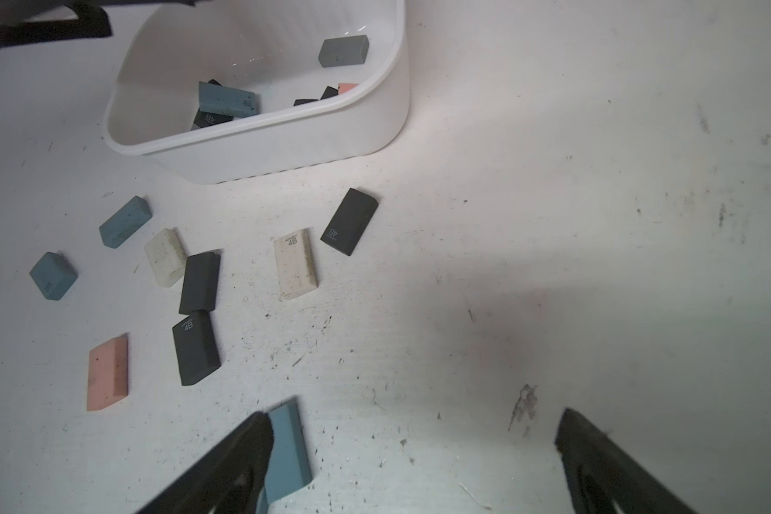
Q1. Working up from the photo's lower edge, would the pink eraser at (x=107, y=357) be met sooner than the white eraser at (x=293, y=255)?
A1. Yes

Q2. To approach the white eraser at (x=293, y=255) from its side facing toward the gripper, should you come in from the right or left, in the camera's view?
A2. Right

Q3. If this picture were rotated 90 degrees clockwise, which of the black eraser at (x=357, y=208) or the pink eraser at (x=107, y=357) would be further left?
A3. The pink eraser

Q4. From the camera's view, to catch the white eraser at (x=293, y=255) before it topples sideways into the pink eraser at (x=107, y=357), put the support on its right or left side?
A4. Left

Q5. If the image were cropped to keep only x < width / 2, would the pink eraser at (x=107, y=357) be cut out?
A5. No

Q6. Hit the white storage box at (x=250, y=44) sideways toward the nearest side edge of the frame. Which way is that, right or left?
A6. Left

